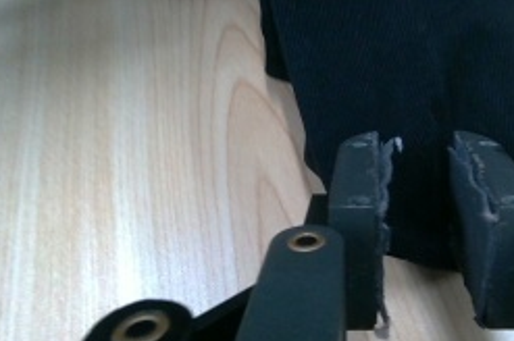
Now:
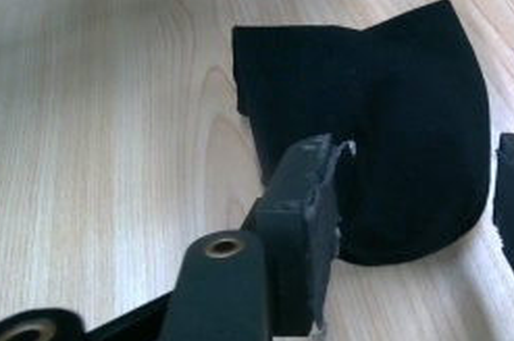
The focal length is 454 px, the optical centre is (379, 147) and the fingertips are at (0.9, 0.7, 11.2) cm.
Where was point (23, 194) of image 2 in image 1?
[2, 180]
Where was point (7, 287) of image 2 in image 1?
out of view
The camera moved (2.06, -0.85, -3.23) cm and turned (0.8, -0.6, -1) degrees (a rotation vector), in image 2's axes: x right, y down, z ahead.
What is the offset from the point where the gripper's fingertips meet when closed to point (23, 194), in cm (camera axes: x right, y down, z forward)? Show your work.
In image 1: (2, 180)
Lens distortion: small
Without the rotation = (2, 180) rotated by (-0.8, 0.6, 1) degrees = (9, 180)
Disparity in x = 9 - 23 = -14 px
Pixels from centre = 9 - 379 = -370 px
Depth = (focal length * move right - pixels from centre * move ahead) / disparity = (454 * 2.06 - (-370) * (-3.23)) / (-14) = (935.24 - 1195.1) / (-14) = -259.86 / (-14) = 18.6 cm
Right of the camera ≈ -14.8 cm
Down from the camera ≈ 2.0 cm
From the fingertips = (right, down, depth) - fingertips = (-14.8, 2.0, 18.6) - (0.9, 0.7, 11.2) = (-15.7, 1.3, 7.4) cm
Would closing now pinch that exact spot? no
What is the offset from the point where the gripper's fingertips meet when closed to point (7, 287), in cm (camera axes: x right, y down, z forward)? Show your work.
In image 1: out of view, so can't triangulate
Depth by eye ≈ 16.3 cm
Right of the camera ≈ -13.5 cm
Down from the camera ≈ 5.1 cm
From the fingertips = (right, down, depth) - fingertips = (-13.5, 5.1, 16.3) - (0.9, 0.7, 11.2) = (-14.4, 4.4, 5.1) cm
Would closing now pinch that exact spot? no
